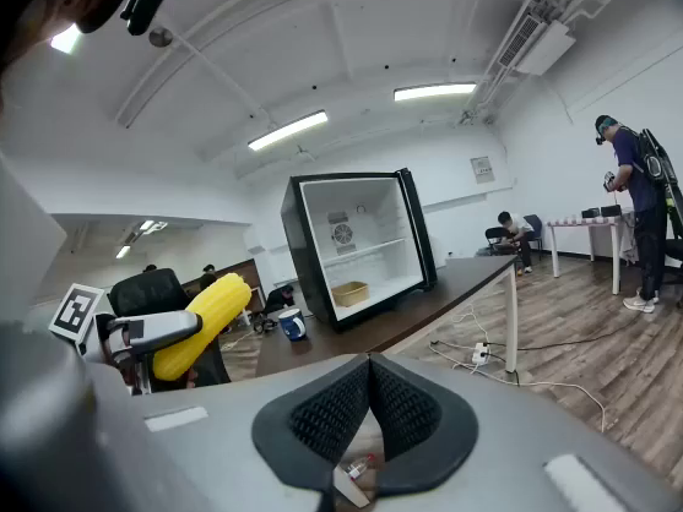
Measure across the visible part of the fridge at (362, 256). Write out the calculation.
Actual size ≈ 48.1 cm
Edge pixels: (341, 173), (376, 312)
Size in the image = √((376 − 341)² + (312 − 173)²) = 143 px
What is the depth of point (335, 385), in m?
0.075
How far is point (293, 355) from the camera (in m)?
0.475
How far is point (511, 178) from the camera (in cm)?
334.2
